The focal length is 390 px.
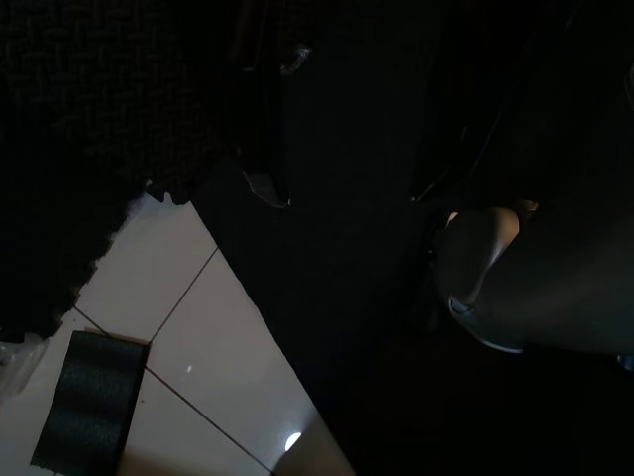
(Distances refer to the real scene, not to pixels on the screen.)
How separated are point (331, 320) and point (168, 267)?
30.5 centimetres

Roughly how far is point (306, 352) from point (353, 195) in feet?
0.895

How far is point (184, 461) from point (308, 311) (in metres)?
0.307

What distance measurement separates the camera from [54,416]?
25.39 inches

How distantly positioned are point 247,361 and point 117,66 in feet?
1.558

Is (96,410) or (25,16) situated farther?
(96,410)

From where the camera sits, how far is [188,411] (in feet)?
2.090

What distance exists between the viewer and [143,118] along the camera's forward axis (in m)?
0.589

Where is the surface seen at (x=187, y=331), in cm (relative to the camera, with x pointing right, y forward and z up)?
(-22.1, 66.8, -14.8)

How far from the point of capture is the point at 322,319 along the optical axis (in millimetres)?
638

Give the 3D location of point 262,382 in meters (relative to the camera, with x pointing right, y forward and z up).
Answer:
(-0.089, 0.630, -0.221)

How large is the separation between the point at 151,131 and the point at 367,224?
375 millimetres

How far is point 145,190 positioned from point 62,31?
0.841ft

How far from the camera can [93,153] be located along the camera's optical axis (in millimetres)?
567

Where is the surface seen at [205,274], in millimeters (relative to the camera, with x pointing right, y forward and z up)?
(-195, 685, -51)

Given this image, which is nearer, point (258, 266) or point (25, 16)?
point (25, 16)

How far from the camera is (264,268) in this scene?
0.673 m

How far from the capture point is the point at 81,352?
665 mm

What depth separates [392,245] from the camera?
646mm

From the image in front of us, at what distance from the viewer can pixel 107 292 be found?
702 millimetres
